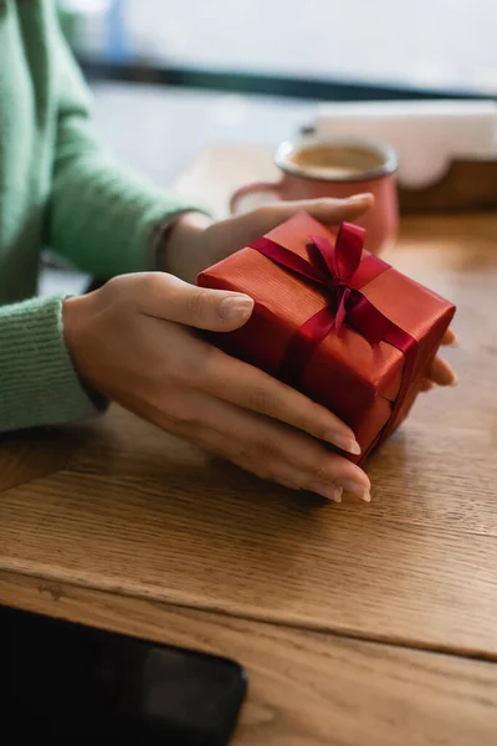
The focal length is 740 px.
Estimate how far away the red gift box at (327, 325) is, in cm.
46.7
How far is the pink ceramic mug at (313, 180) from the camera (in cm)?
75.6
